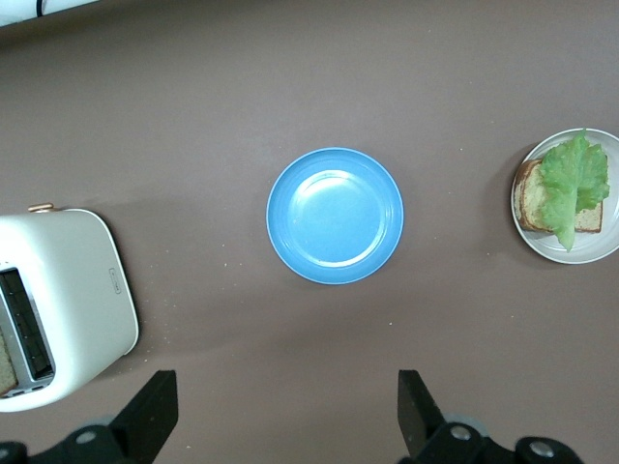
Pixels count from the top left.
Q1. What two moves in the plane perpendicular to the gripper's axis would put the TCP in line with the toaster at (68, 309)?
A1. You'd move 0.268 m left and 0.044 m down.

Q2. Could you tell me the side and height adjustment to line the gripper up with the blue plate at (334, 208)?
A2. Roughly 0.041 m right and 0.069 m up.

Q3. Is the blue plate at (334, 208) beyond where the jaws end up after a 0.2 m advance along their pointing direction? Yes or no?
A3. yes

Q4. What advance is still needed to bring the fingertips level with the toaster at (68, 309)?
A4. Around 0.255 m forward.

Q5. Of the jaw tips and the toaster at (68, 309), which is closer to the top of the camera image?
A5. The toaster at (68, 309) is nearer the top of the camera image than the jaw tips.

